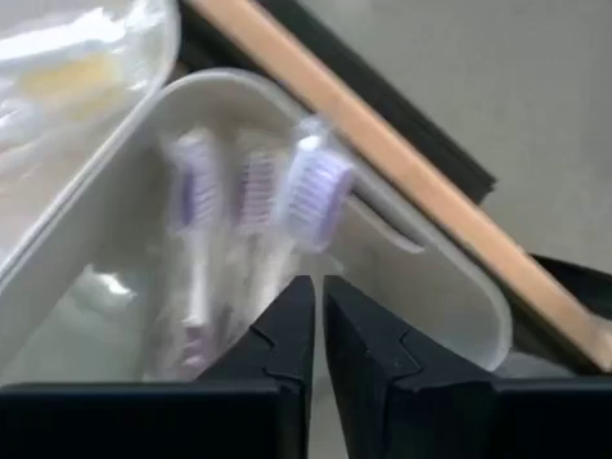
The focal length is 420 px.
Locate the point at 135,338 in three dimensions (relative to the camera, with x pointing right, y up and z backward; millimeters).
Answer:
(-76, -49, -184)

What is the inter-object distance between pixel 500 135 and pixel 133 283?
2.762 ft

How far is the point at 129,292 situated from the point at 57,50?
0.326 ft

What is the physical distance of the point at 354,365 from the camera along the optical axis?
79 mm

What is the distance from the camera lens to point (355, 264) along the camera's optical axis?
19.5 cm

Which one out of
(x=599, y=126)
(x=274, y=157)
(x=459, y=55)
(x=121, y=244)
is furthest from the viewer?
(x=599, y=126)

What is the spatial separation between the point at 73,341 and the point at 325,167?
0.453 ft

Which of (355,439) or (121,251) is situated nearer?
(355,439)

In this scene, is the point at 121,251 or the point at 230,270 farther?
the point at 121,251

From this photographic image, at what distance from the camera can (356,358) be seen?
7.8cm

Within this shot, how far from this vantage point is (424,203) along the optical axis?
0.496ft

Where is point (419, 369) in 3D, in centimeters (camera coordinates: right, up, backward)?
(1.6, -2.0, -6.2)

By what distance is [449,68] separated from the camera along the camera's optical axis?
815mm

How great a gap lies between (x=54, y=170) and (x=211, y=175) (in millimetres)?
69

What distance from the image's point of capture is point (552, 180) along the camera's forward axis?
2.906ft

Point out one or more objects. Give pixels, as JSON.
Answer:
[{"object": "white bin", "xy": [442, 275]}]

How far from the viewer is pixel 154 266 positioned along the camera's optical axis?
0.18m

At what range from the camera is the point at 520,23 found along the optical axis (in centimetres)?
85.1
